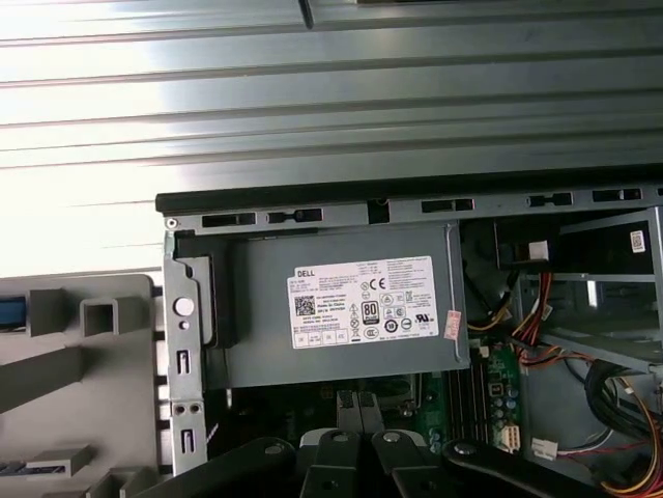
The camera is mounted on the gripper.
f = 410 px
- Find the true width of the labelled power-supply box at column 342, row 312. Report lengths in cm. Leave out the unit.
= 7.8
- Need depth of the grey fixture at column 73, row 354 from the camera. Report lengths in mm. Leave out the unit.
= 349
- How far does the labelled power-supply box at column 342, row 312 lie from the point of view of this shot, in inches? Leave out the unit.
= 8.5
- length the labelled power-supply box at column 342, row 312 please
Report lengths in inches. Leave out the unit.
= 4.7
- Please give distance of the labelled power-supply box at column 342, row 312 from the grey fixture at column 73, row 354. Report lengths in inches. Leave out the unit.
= 10.6
